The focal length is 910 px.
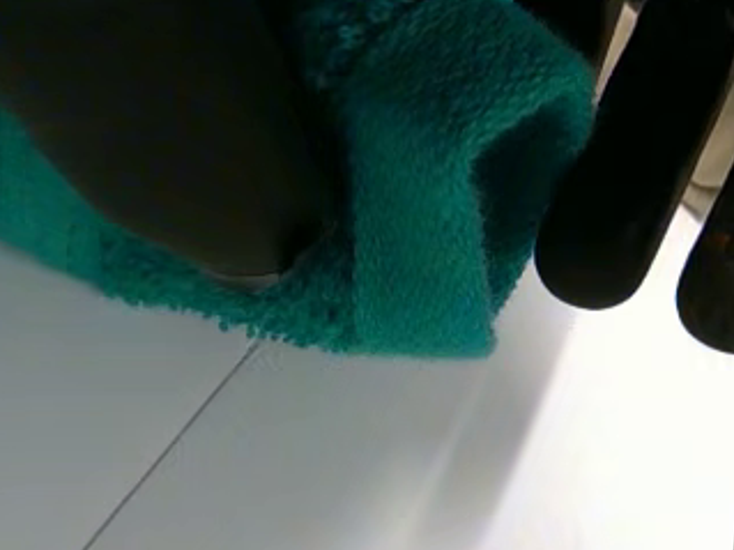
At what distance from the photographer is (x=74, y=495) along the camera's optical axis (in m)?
0.138

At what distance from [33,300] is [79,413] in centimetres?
1.9

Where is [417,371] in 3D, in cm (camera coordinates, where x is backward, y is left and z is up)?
(-18.6, -1.1, -2.0)

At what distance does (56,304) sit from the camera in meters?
0.148

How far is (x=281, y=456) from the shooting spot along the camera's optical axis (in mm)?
159

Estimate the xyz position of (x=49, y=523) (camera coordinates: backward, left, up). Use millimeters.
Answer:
(-134, 46, -36)

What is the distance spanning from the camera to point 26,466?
0.135 meters

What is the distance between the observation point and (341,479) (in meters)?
0.165

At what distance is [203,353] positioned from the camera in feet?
0.523

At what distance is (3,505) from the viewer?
13.2 cm

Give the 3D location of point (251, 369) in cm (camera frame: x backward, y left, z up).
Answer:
(-16.1, 2.0, -1.7)

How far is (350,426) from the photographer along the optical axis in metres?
0.170

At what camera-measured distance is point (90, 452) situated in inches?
5.57
